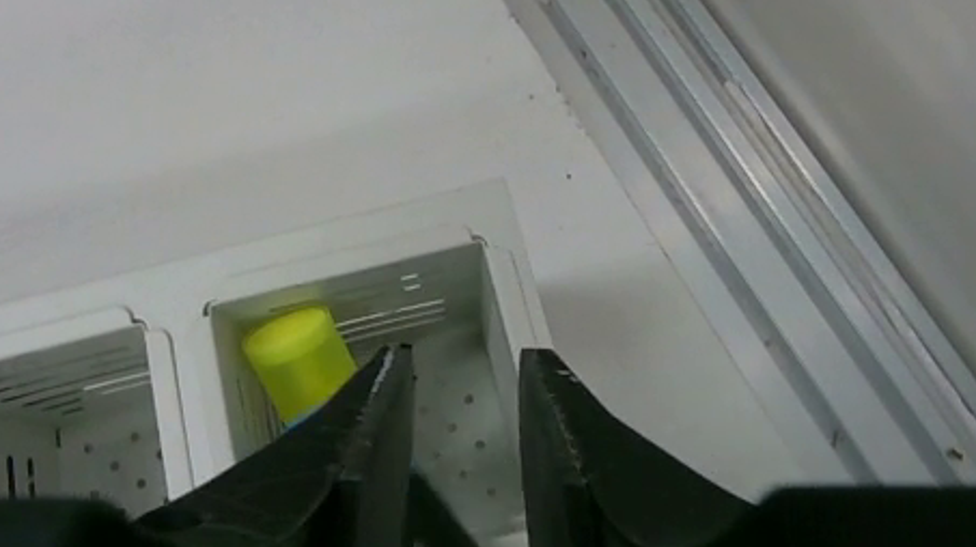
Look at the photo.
(1) Exercise: find the lateral displacement from the fingertips to the yellow-ended highlighter.
Solution: 45 mm to the left to line up with the yellow-ended highlighter.
(2) Distance of the yellow-ended highlighter from the lens?
Solution: I'd say 234 mm.
